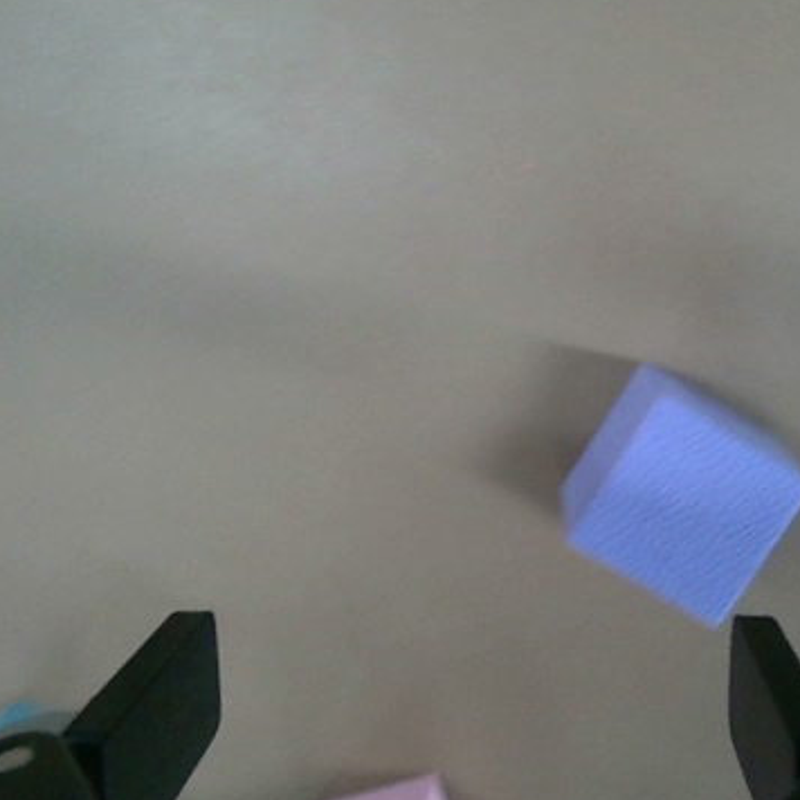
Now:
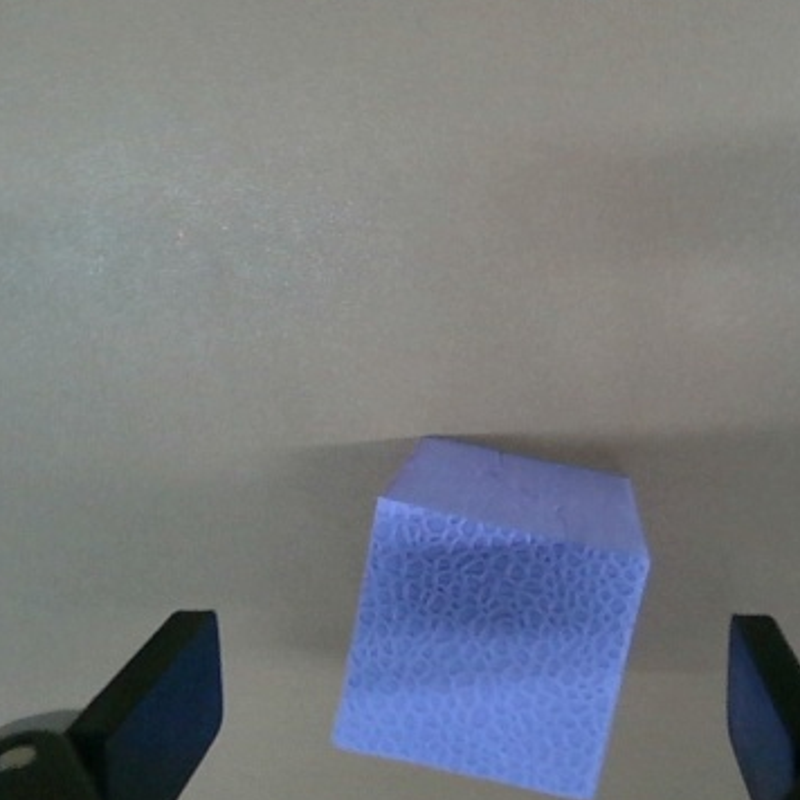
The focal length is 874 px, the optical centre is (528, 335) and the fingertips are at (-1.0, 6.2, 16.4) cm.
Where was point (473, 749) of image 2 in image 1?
[656, 572]
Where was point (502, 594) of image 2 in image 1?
[714, 479]
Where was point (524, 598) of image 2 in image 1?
[727, 486]
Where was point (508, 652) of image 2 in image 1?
[705, 517]
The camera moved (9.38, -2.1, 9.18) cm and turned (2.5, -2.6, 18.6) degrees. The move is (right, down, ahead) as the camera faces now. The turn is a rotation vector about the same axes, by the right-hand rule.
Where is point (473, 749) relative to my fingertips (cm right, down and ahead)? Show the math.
Match in image 1: (656, 572)
Lens distortion: small
Without the rotation = (656, 572) rotated by (-2.5, 2.6, -18.6) degrees = (775, 554)
Shift in x = 775 - 473 = 302 px
Pixels from centre = 775 - 528 = 247 px
Depth = (focal length * move right - pixels from centre * move ahead) / shift = (874 * 9.38 - 247 * 9.18) / 302 = (8198.12 - 2267.46) / 302 = 5930.66 / 302 = 19.6 cm
Right of the camera = (x - centre x) * depth / focal length = (473 - 528) * 19.6 / 874 = -1.2 cm
Down from the camera = (y - centre y) * depth / focal length = (749 - 335) * 19.6 / 874 = 9.3 cm
From the fingertips = (right, down, depth) - fingertips = (-1.2, 9.3, 19.6) - (-1.0, 6.2, 16.4) = (-0.2, 3.1, 3.2) cm
Between the fingers? no
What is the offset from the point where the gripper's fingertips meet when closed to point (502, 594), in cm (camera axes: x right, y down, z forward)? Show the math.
Match in image 1: (714, 479)
Lens distortion: small
Without the rotation = (714, 479) rotated by (-2.5, 2.6, -18.6) degrees = (800, 445)
Shift in x = 800 - 502 = 298 px
Pixels from centre = 800 - 528 = 272 px
Depth = (focal length * move right - pixels from centre * move ahead) / shift = (874 * 9.38 - 272 * 9.18) / 298 = (8198.12 - 2496.96) / 298 = 5701.16 / 298 = 19.1 cm
Right of the camera = (x - centre x) * depth / focal length = (502 - 528) * 19.1 / 874 = -0.6 cm
Down from the camera = (y - centre y) * depth / focal length = (594 - 335) * 19.1 / 874 = 5.7 cm
From the fingertips = (right, down, depth) - fingertips = (-0.6, 5.7, 19.1) - (-1.0, 6.2, 16.4) = (0.4, -0.5, 2.7) cm
Between the fingers? no
